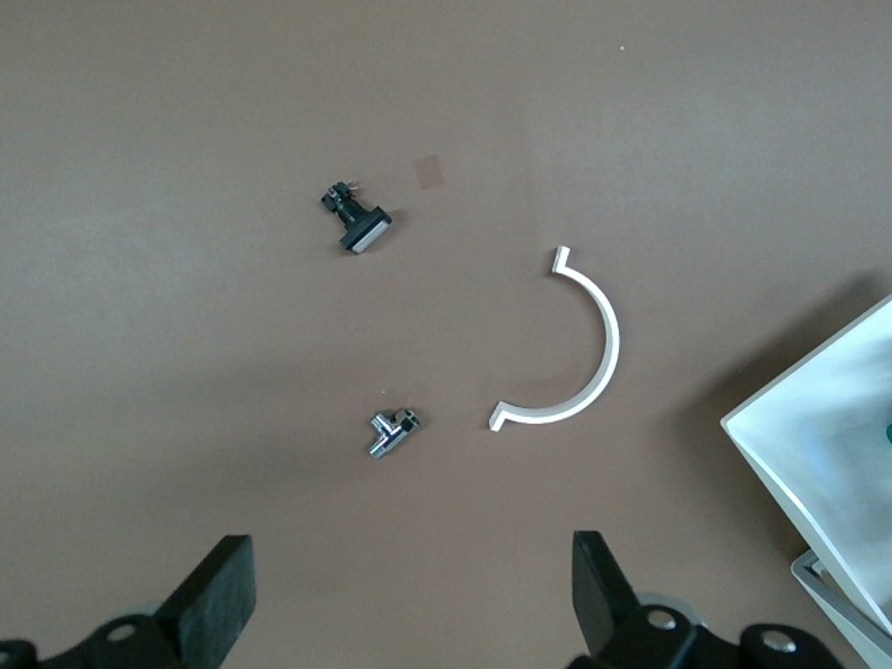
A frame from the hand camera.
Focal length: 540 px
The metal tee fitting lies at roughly 55cm from the camera.
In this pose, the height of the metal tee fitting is 2cm.
